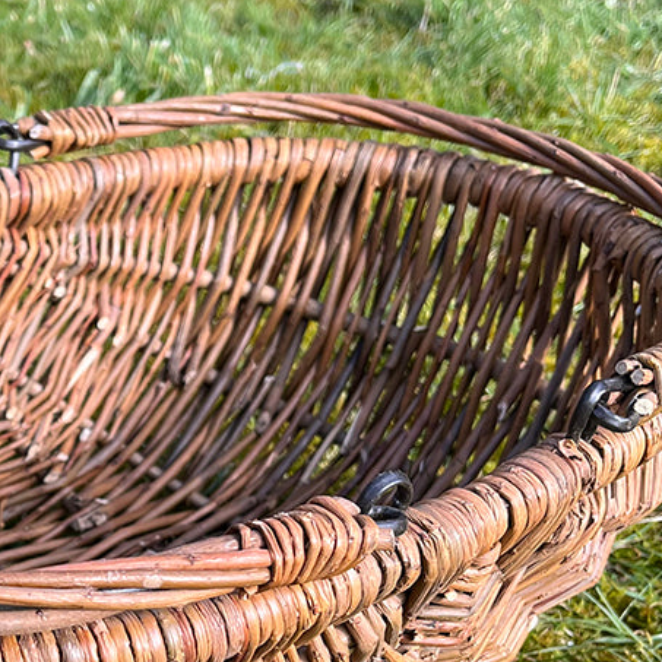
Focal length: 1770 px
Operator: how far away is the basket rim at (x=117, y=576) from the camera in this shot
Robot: around 62.7 cm
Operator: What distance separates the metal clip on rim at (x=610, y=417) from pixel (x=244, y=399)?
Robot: around 33.5 cm
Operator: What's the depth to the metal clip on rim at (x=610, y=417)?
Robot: around 74.4 cm
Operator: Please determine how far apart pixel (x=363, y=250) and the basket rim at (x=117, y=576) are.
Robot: around 47.3 cm
